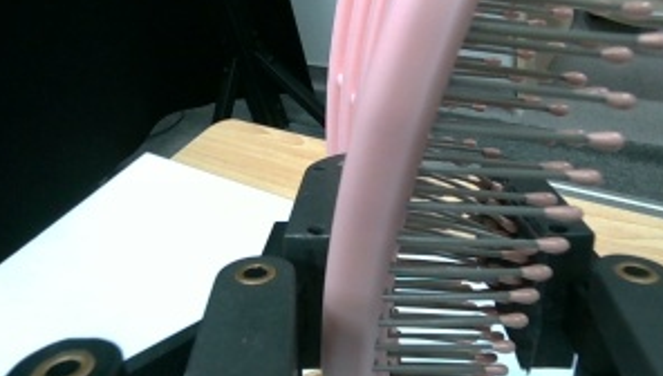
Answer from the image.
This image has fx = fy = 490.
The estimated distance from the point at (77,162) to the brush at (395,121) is 1.520 m.
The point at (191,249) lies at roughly 0.384 m from the camera.
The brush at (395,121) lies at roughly 0.056 m from the camera.
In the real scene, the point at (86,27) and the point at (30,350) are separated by 1.134 m, point to point.
